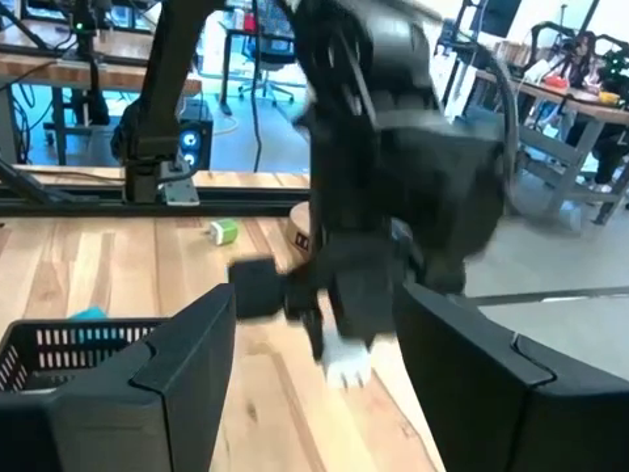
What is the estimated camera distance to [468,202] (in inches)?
9.07

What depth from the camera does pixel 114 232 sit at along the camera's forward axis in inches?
23.28

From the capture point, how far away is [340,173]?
0.282 m

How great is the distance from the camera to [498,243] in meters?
2.782

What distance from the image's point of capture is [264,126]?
154.25 inches

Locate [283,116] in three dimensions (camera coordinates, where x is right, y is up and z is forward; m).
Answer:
(-0.321, 1.225, 4.359)

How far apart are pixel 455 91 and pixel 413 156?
4.084m

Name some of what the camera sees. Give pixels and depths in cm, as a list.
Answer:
- block [346, 363]: 35.3 cm

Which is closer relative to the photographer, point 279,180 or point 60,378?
point 60,378

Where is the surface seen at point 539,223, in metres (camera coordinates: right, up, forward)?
(1.613, 0.090, 3.190)

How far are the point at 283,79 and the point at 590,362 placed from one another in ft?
12.653

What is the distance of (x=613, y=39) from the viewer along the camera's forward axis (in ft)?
10.668

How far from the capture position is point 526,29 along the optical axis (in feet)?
12.199

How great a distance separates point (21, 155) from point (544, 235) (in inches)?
120.64

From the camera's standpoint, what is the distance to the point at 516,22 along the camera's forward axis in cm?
369.6

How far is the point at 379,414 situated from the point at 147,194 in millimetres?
448

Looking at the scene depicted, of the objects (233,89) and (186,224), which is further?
(233,89)

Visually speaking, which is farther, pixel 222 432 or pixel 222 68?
pixel 222 68
